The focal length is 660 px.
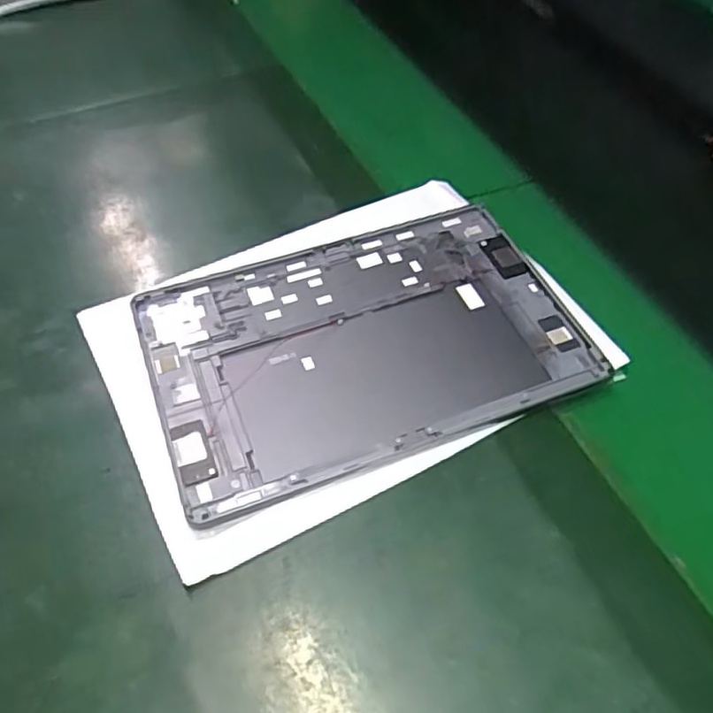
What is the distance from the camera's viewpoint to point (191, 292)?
0.429 metres

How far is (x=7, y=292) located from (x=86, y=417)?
0.391ft

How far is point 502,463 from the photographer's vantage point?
364mm

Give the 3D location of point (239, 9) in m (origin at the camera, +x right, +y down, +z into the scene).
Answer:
(-0.135, -0.401, 0.760)

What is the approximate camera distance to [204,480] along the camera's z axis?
0.348 m

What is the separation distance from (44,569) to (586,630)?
0.262m

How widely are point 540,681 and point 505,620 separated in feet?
0.096

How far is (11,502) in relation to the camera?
0.342 meters

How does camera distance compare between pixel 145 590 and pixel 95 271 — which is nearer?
pixel 145 590

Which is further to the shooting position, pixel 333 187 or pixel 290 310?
pixel 333 187

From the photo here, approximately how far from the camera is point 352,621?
30.8cm

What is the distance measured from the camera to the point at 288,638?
0.995ft

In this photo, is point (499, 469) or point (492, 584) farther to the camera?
point (499, 469)

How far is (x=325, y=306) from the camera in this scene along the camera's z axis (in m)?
0.427

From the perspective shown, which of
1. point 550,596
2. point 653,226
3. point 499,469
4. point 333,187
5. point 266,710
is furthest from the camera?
point 653,226

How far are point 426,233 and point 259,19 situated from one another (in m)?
0.463

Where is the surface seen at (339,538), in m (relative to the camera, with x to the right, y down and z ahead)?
(-0.009, 0.092, 0.333)

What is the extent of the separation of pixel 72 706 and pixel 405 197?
0.378 metres

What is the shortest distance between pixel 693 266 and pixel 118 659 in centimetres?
51.0

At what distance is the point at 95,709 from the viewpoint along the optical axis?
0.939ft

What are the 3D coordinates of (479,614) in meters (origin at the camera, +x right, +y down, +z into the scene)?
(0.059, 0.123, 0.314)

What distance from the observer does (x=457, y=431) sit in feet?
1.213

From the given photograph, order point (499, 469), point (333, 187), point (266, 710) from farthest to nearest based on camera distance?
point (333, 187), point (499, 469), point (266, 710)
